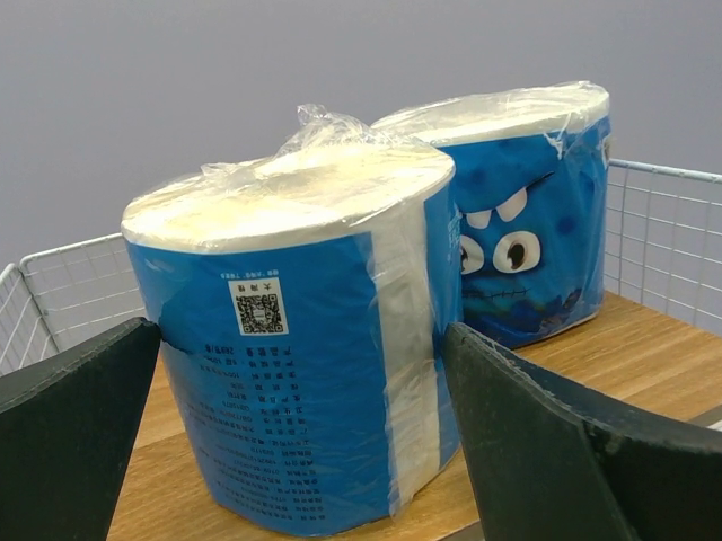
1. Which is farther from the spot the photo was taken from, the point at (597,317) or the point at (247,348)? Answer in a sentence.
Between the point at (247,348) and the point at (597,317), the one that lies farther from the camera is the point at (597,317).
2. Between the point at (155,282) and the point at (236,118), what's closest to the camera? Answer in a sentence.
Of the two, the point at (155,282) and the point at (236,118), the one nearest the camera is the point at (155,282).
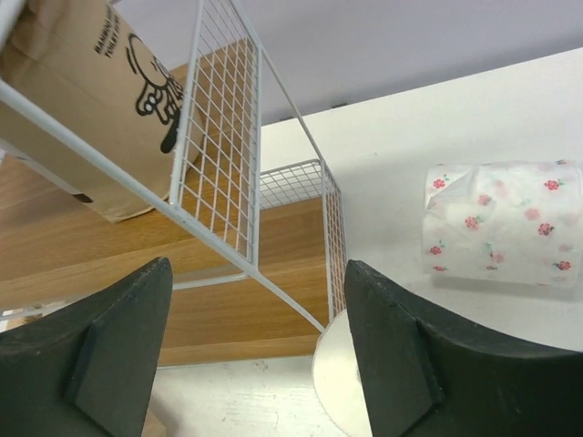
3. Which is farther from the spot the photo was taken from, the point at (378,395) or the point at (577,345)? Answer in a sentence.
Between the point at (577,345) and the point at (378,395), the one that lies farther from the camera is the point at (577,345).
4. Between the point at (487,188) and the point at (223,271), what's closest to the camera? Answer in a sentence.
Of the two, the point at (487,188) and the point at (223,271), the one nearest the camera is the point at (223,271).
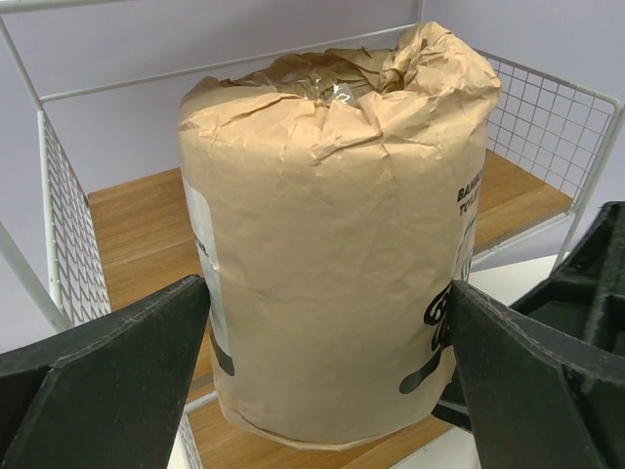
5. Which is farther from the spot the photo was taken from, the point at (367,427) or the point at (206,62)? Answer in a sentence.
Between the point at (206,62) and the point at (367,427), the one that lies farther from the camera is the point at (206,62).
6. Between the point at (286,210) and the point at (590,367), what's closest to the camera? Answer in a sentence.
Of the two, the point at (286,210) and the point at (590,367), the one nearest the camera is the point at (590,367).
